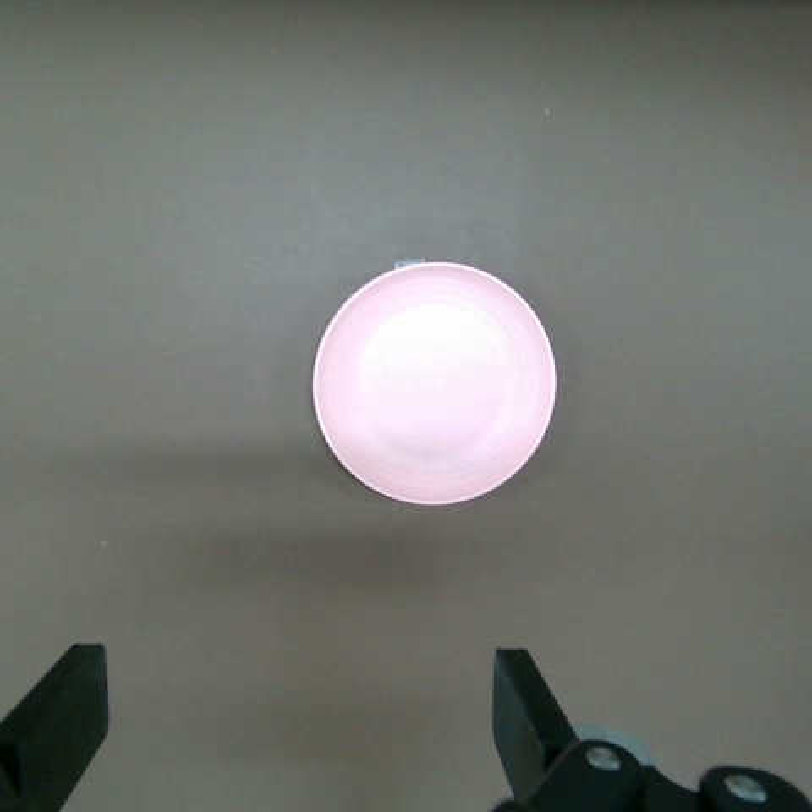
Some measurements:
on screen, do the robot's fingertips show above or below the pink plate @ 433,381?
below
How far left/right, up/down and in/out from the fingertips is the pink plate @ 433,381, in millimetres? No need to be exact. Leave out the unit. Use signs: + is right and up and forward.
85, 55, 393
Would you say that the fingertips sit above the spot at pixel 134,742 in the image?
yes
